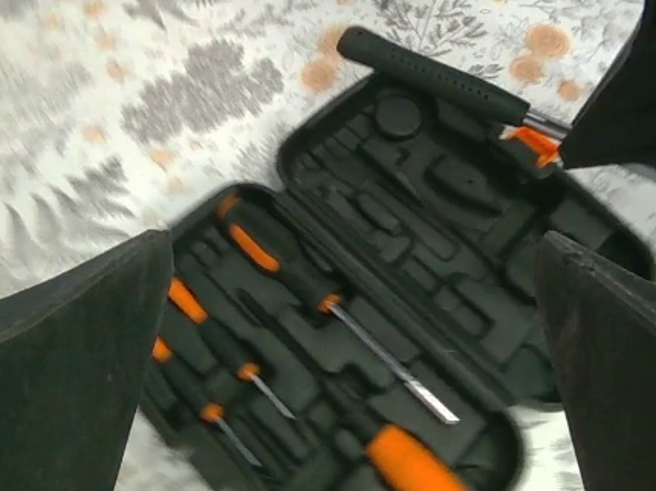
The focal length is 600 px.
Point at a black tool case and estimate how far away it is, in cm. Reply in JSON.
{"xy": [419, 211], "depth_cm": 42.1}
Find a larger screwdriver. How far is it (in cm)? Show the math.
Position in the image: (266, 242)
Edge pixels: (225, 199), (447, 422)
Size in pixels = √((447 - 225)² + (422 - 199)²) = 315 px
Physical size ≈ 19.6 cm
Distance = focal length · physical size / size in pixels = 600 · 19.6 / 315 = 37.3 cm
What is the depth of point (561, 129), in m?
0.31
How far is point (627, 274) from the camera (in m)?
0.11
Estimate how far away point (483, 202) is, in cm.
41.9
